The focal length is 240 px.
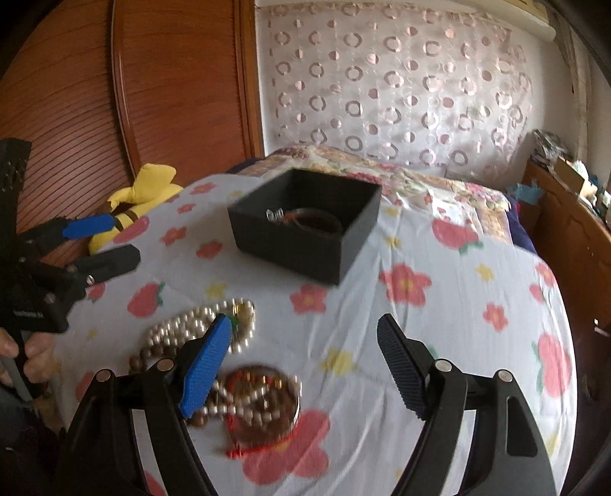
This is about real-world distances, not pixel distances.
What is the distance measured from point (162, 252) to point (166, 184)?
1.498 feet

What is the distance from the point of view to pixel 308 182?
0.985 ft

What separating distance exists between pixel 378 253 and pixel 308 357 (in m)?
0.141

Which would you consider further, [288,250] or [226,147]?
[226,147]

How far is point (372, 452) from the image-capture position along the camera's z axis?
108 millimetres

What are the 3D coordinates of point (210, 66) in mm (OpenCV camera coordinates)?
(-434, -882, 748)

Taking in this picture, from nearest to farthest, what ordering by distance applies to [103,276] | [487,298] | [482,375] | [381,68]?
[103,276]
[482,375]
[487,298]
[381,68]

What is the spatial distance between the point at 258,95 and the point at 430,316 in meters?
2.308

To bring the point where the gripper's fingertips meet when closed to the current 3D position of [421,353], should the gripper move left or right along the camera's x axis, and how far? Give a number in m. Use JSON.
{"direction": "right", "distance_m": 0.044}

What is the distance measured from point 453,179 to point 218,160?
179.6 cm

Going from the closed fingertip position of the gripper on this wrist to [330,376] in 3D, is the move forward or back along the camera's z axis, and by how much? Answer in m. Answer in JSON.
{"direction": "forward", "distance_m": 0.025}

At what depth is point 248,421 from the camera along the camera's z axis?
122 mm

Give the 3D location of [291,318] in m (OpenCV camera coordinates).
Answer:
(-0.011, 0.051, 0.195)

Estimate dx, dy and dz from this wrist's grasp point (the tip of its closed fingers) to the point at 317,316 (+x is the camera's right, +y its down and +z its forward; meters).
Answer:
(0.010, 0.013, 0.066)

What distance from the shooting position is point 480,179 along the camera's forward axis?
149.0cm

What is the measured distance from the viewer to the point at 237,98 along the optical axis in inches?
39.33

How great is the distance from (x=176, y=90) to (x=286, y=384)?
1.058 metres

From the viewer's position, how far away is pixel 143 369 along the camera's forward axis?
0.142m

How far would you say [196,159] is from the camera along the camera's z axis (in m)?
0.923

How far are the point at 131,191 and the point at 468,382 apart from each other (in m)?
0.765

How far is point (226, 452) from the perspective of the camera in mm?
109

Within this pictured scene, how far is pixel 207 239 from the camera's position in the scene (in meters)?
0.285

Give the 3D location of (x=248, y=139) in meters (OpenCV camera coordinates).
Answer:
(-0.317, -0.676, 1.196)

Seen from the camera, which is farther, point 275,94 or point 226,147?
point 275,94

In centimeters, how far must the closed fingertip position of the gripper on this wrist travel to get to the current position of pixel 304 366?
5.4

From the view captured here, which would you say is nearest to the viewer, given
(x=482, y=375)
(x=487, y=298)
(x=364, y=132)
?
(x=482, y=375)

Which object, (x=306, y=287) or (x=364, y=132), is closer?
(x=306, y=287)
